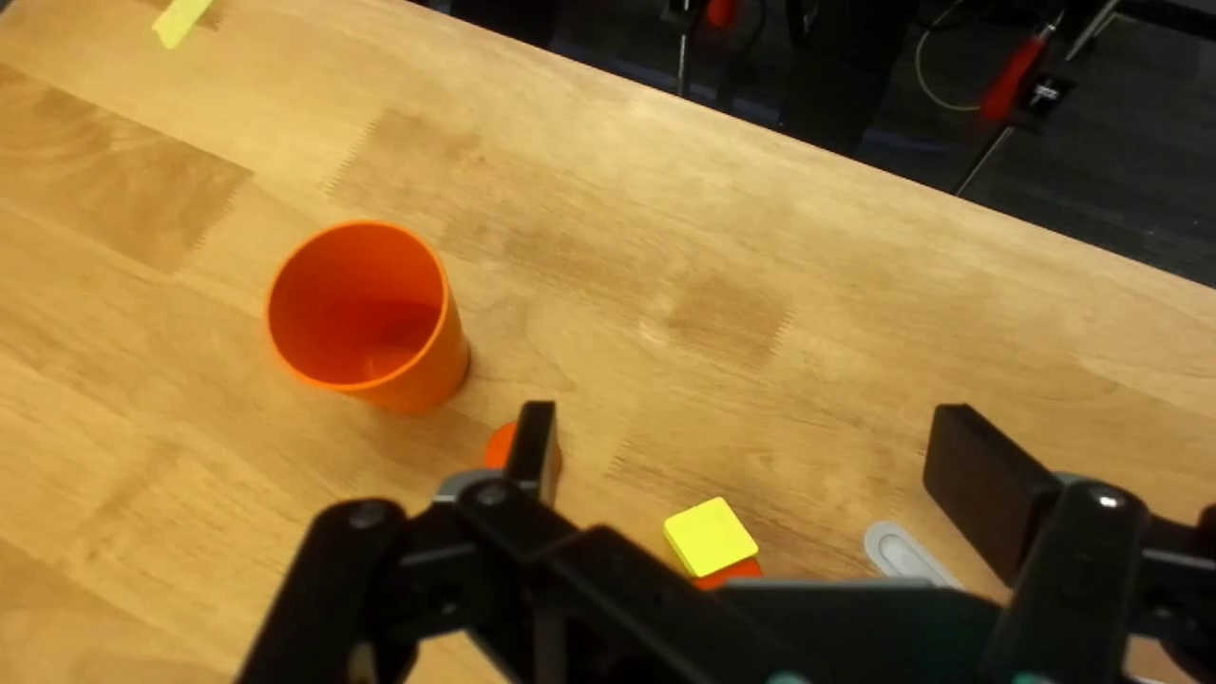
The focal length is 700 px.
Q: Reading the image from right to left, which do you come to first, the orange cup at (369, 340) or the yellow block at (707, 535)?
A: the yellow block
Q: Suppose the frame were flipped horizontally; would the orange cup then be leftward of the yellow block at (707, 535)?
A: no
